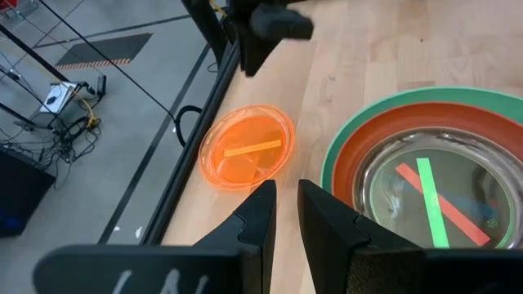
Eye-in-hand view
the orange plate at column 246, row 148 width (real) - 16 centimetres
deeper of the orange plate at column 246, row 148 and the green plate at column 494, row 101 - the orange plate
